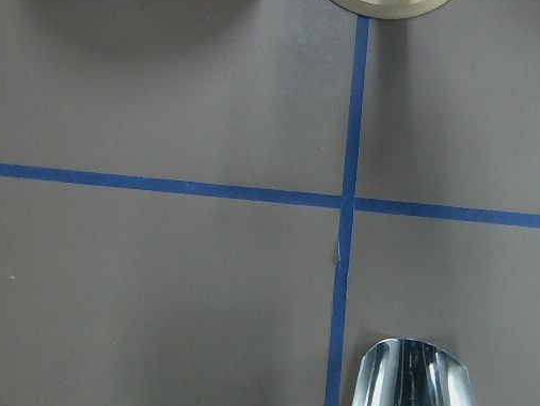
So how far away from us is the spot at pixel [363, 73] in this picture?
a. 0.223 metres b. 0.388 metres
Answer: b
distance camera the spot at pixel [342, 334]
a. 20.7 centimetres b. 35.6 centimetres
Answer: b
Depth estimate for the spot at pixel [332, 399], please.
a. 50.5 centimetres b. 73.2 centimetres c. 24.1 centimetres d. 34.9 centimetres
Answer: d
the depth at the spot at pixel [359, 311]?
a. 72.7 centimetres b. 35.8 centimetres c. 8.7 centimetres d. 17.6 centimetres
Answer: b
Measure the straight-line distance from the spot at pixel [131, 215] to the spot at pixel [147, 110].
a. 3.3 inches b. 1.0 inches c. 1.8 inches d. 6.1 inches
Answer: a
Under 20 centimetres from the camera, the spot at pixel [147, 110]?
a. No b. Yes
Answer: a
